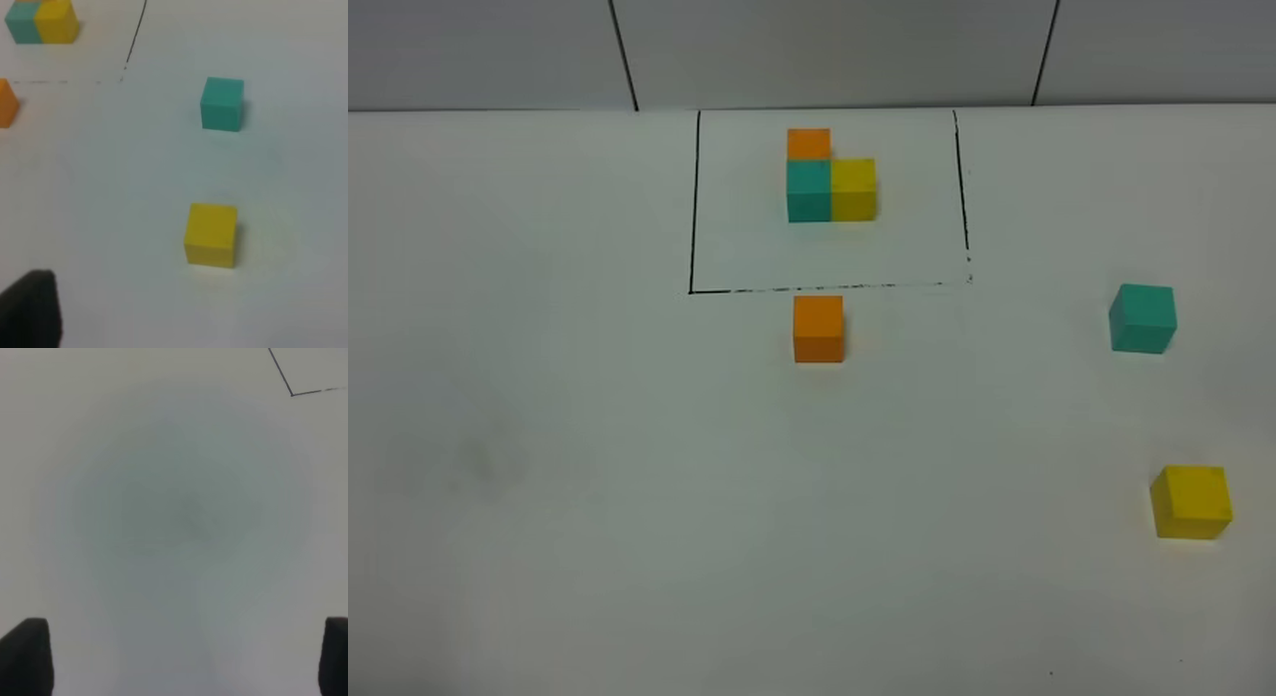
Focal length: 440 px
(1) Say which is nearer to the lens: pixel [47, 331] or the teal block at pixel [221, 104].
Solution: pixel [47, 331]
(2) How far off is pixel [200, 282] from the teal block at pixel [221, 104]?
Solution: 16.6 centimetres
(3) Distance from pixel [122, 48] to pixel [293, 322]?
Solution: 37.1 centimetres
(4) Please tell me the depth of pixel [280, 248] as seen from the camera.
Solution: 34.5 centimetres
